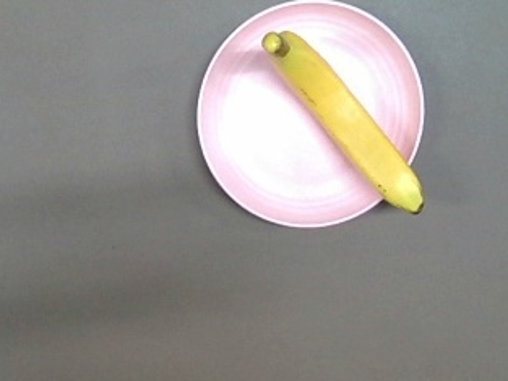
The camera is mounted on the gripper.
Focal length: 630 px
Query: Longest side of the yellow banana — how long? Answer in a sentence.
Result: It measures roughly 193 millimetres.
Query: What would you say the width of the yellow banana is? Tell me briefly.
Result: 37 millimetres, roughly.
Query: Estimate the real-world distance between the pale pink plate at (268, 153) and the yellow banana at (343, 119). Tell me briefly.
Result: Around 81 millimetres, point to point.
